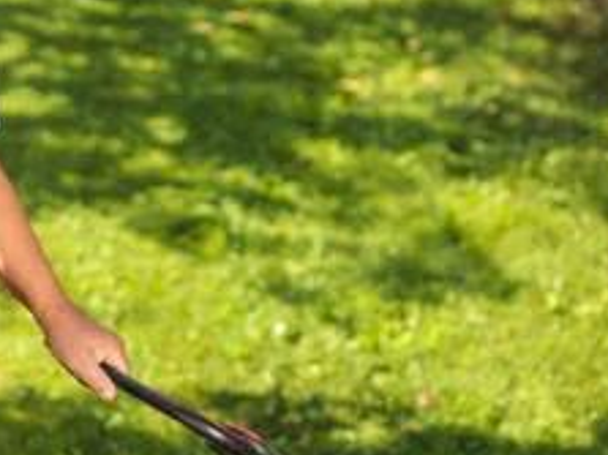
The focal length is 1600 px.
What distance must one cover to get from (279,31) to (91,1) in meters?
1.05

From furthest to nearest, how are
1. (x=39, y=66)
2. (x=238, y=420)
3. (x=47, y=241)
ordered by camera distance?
(x=39, y=66), (x=47, y=241), (x=238, y=420)

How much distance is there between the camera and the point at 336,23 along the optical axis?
7.82 m

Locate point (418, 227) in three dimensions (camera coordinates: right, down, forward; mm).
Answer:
(427, 0, 5993)

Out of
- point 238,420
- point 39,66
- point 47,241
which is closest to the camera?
point 238,420

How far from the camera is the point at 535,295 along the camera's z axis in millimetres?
5598

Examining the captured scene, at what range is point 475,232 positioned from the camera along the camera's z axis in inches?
235

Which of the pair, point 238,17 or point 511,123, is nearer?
point 511,123

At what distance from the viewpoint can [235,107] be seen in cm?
697

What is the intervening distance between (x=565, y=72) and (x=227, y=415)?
2865 millimetres

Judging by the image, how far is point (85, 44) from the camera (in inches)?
298

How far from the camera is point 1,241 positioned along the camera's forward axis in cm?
308

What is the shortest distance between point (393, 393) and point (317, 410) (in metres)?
0.25

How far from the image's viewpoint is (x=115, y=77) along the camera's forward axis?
23.7 ft

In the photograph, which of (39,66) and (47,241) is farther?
(39,66)

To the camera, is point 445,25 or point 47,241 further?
point 445,25

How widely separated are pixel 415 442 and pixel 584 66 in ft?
9.28

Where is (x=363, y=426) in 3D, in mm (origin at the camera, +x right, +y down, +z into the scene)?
(184, 613, 4948)

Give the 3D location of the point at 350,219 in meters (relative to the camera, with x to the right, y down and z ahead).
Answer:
(0.17, -0.03, 6.07)

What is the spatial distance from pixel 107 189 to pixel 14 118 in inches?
31.5

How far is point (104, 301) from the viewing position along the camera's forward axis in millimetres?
5555

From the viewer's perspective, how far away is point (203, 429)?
2.73 metres

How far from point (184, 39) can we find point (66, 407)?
121 inches
